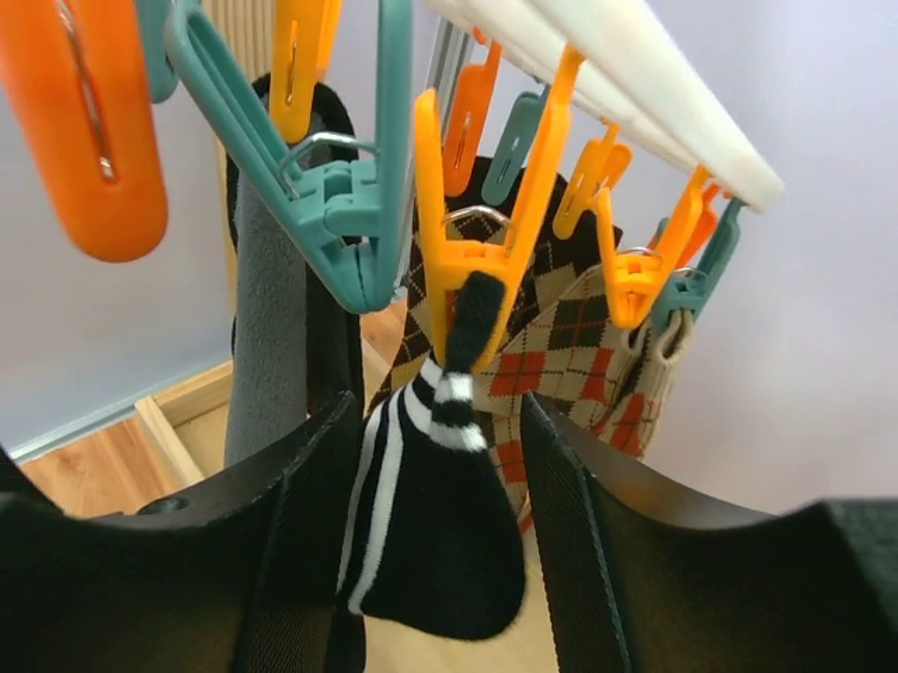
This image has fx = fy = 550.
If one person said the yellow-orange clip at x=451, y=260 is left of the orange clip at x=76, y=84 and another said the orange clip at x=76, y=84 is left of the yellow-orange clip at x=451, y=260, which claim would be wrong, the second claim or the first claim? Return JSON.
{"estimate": "the first claim"}
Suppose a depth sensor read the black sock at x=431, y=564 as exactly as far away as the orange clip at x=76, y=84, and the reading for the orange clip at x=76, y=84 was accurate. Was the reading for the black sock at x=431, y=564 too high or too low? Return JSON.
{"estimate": "too low"}
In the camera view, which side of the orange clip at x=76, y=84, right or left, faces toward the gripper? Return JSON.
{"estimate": "right"}
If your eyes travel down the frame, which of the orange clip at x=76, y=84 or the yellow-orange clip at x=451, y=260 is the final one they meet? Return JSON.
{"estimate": "the yellow-orange clip"}
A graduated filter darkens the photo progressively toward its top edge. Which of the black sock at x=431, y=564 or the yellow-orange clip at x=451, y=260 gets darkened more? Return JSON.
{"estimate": "the yellow-orange clip"}
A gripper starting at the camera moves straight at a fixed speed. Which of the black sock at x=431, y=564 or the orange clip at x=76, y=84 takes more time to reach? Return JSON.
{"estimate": "the black sock"}
